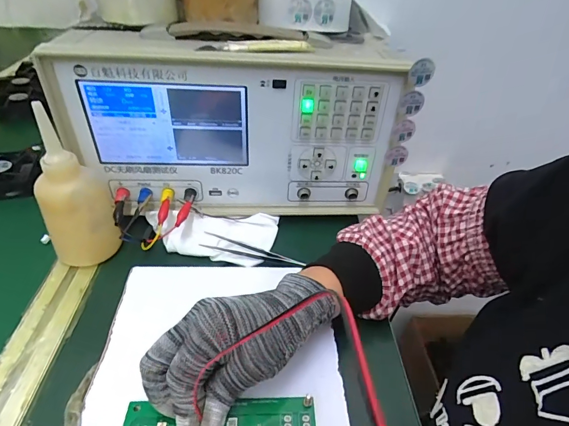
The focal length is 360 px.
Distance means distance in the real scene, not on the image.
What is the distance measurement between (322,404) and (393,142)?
0.269 m

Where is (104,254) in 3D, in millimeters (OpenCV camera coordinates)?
(-188, 44, 390)

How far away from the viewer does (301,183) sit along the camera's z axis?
17.02 inches

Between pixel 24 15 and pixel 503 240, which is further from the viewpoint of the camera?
pixel 24 15

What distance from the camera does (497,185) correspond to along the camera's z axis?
0.301 m

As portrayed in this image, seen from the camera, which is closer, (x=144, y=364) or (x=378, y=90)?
(x=144, y=364)

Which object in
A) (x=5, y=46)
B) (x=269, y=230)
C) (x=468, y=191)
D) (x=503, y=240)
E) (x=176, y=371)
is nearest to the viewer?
(x=176, y=371)

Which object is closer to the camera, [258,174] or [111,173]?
[111,173]

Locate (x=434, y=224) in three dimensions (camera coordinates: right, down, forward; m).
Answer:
(0.149, 0.011, 0.356)

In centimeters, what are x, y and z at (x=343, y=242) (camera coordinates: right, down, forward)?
(5.9, 2.9, 35.6)

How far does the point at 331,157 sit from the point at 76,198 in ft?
0.859

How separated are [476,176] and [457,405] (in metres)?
0.535

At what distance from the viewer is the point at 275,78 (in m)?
0.352

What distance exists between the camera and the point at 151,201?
0.433 meters

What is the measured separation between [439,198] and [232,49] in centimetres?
24.7

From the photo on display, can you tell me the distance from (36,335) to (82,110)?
8.36 inches

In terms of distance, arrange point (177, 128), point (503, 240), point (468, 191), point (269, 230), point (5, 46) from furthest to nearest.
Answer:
point (5, 46)
point (269, 230)
point (177, 128)
point (468, 191)
point (503, 240)

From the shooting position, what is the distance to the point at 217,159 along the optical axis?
1.338 ft

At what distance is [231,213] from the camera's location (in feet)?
1.460

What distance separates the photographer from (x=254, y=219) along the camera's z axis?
1.437 ft

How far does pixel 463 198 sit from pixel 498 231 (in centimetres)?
5.2

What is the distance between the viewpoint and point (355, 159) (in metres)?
0.416

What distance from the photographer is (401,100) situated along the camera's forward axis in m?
0.365
